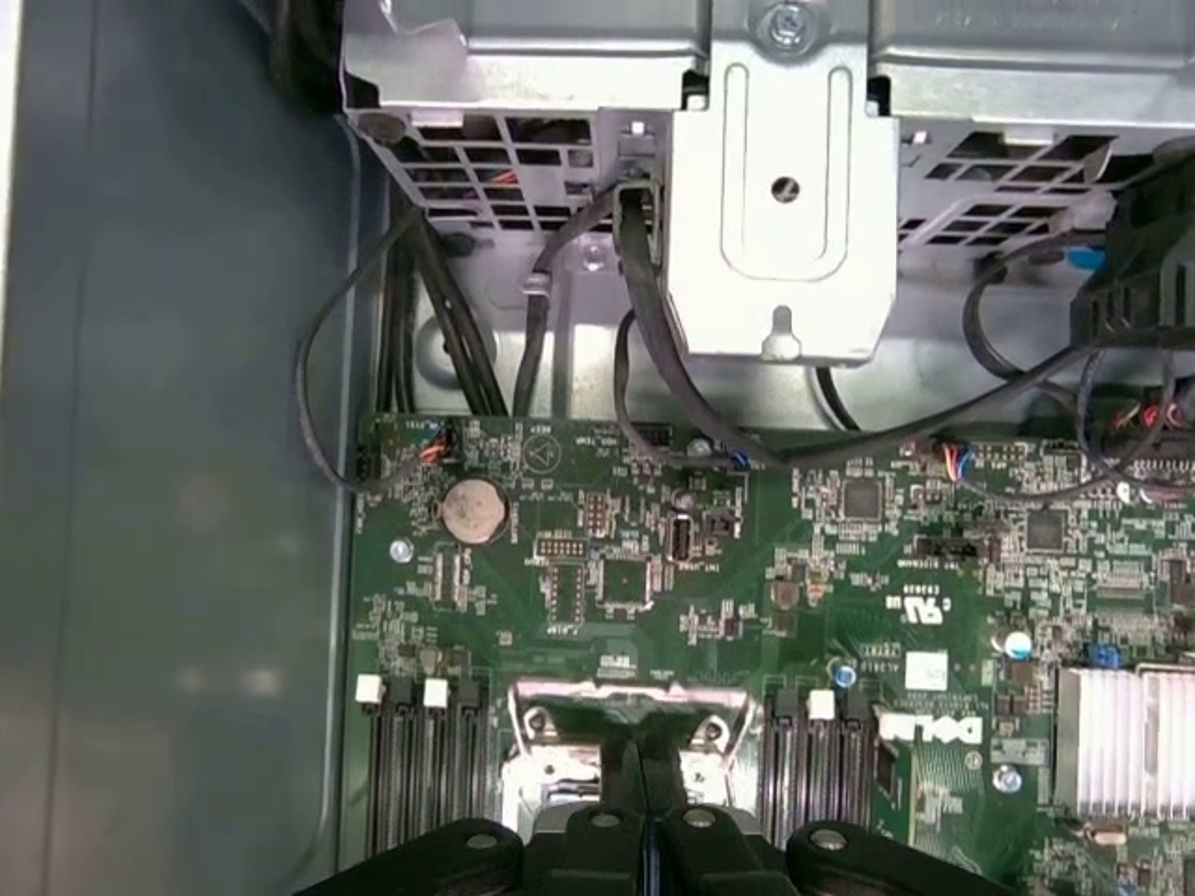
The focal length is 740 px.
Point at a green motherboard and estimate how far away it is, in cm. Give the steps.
Location: (848, 635)
Edges: (350, 638), (1065, 668)
Apparent size = √((1065 - 350)² + (668 - 638)²) = 716 px
True size ≈ 22.8 cm
Distance = focal length × true size / apparent size = 740 × 22.8 / 716 = 23.6 cm
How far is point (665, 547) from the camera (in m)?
0.236
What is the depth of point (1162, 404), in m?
0.222
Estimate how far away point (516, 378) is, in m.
0.255
